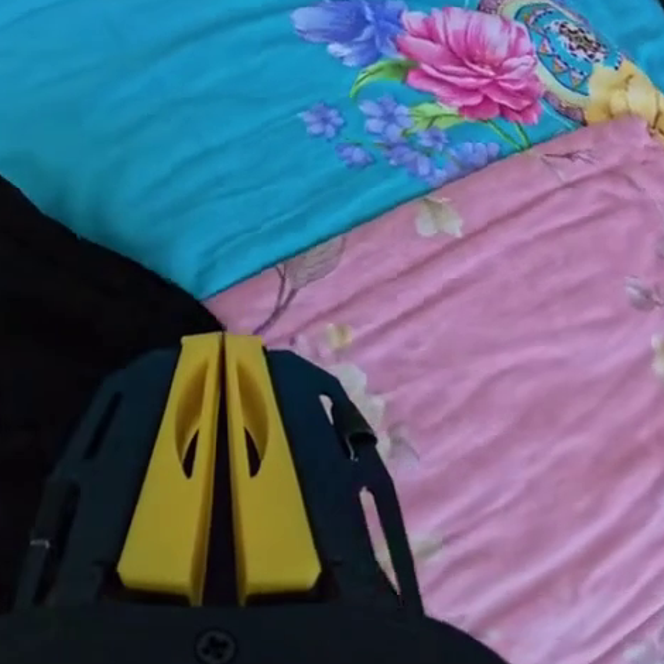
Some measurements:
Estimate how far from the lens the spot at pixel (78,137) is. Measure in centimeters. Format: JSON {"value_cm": 23.6}
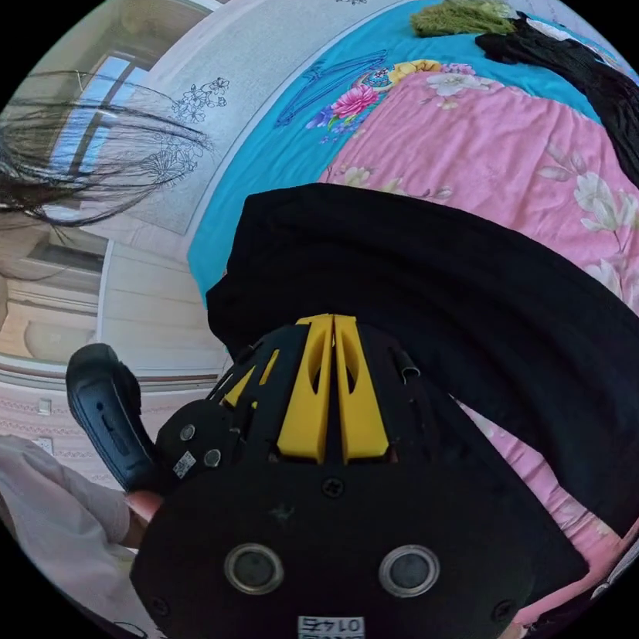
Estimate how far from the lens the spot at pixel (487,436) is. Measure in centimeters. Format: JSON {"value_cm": 18.3}
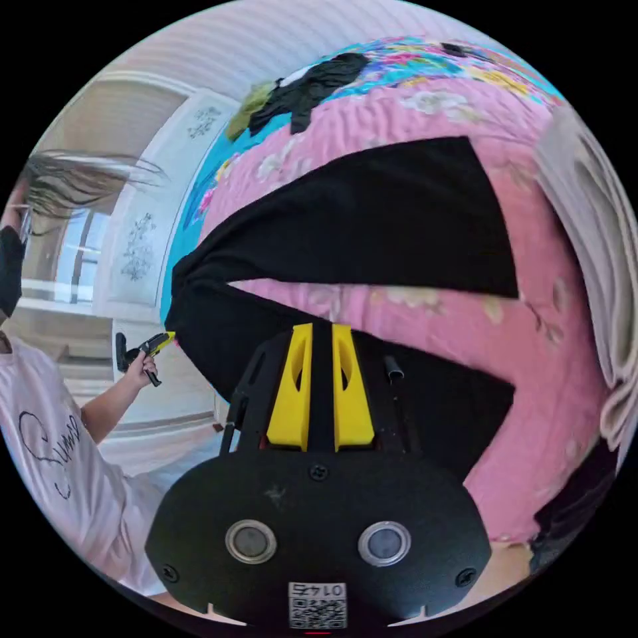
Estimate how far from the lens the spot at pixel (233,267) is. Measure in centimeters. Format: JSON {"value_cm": 38.7}
